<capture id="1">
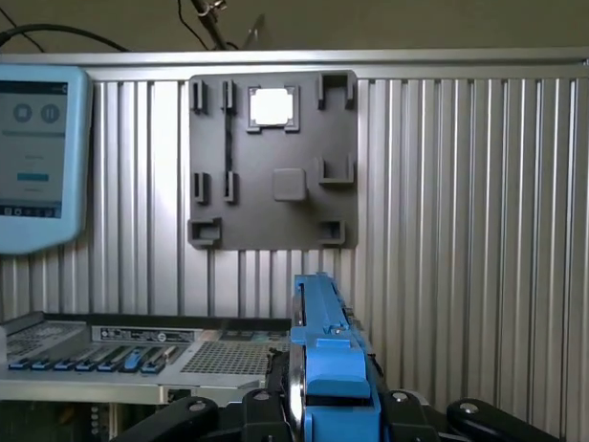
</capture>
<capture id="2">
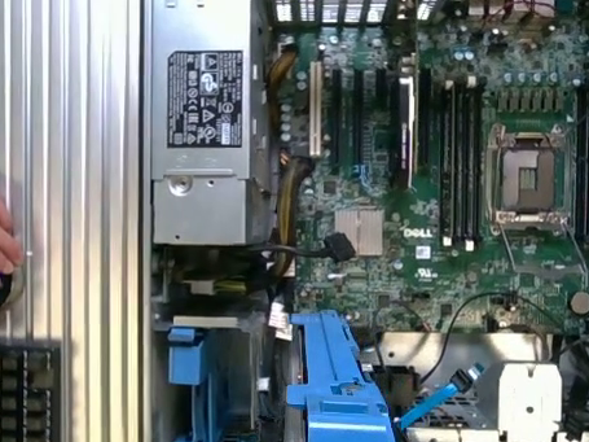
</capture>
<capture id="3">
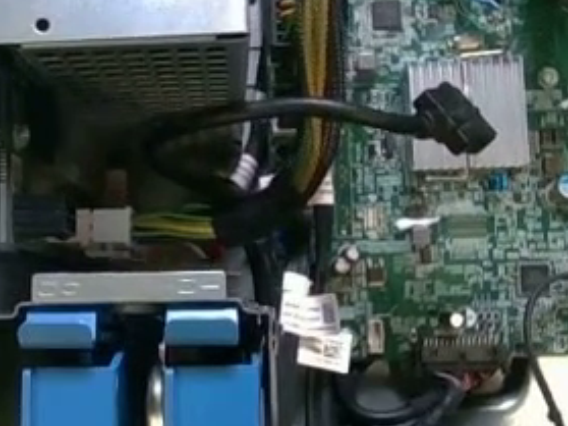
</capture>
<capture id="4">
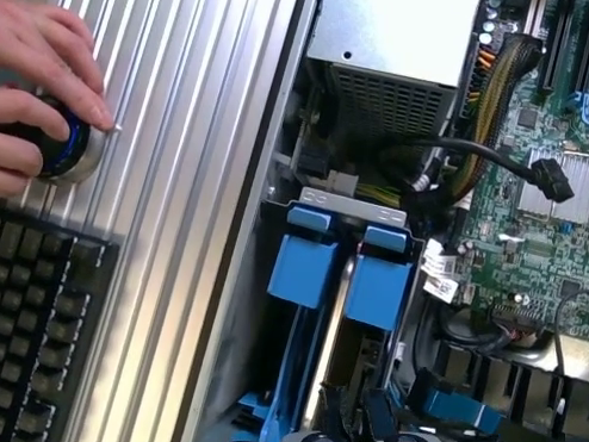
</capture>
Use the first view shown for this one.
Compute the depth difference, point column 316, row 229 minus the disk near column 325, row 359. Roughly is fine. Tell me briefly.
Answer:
Roughly 364 millimeters farther from the camera.
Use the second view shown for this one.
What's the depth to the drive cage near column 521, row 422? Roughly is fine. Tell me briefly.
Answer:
I'd estimate 392 millimeters.
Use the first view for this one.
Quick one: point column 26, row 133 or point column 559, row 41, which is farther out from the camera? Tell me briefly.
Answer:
Point column 559, row 41, it's more distant.
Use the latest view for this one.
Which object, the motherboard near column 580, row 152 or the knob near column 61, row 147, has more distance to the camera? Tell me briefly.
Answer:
I think the knob.
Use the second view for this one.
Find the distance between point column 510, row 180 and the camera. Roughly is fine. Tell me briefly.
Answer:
Approximately 476 millimeters.
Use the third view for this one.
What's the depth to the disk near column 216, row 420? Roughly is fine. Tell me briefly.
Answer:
Estimated at 177 millimeters.
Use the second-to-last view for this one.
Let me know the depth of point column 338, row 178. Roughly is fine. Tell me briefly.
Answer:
Roughly 323 millimeters from the viewpoint.
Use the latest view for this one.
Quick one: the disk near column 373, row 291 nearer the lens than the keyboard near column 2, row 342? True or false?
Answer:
True.
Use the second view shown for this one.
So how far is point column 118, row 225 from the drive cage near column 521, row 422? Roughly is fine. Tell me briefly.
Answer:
408 millimeters or so.
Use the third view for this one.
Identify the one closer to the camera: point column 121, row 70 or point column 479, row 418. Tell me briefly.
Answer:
Point column 121, row 70 is in front.
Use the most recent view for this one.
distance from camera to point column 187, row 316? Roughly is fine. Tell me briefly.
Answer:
Roughly 367 millimeters from the viewpoint.
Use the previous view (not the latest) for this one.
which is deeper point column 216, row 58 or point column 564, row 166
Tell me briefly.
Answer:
Farther: point column 564, row 166
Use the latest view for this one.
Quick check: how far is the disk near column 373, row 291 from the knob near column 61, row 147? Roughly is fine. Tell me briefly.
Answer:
Close to 288 millimeters.
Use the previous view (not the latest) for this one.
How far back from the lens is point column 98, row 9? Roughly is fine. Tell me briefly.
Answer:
Around 174 millimeters.
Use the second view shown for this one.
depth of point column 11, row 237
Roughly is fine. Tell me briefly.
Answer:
Depth: 491 millimeters.
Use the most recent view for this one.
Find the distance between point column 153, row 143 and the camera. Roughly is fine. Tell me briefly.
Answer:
Somewhere near 390 millimeters.
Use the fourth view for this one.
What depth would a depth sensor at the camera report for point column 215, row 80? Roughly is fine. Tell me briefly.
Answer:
Maybe 387 millimeters.
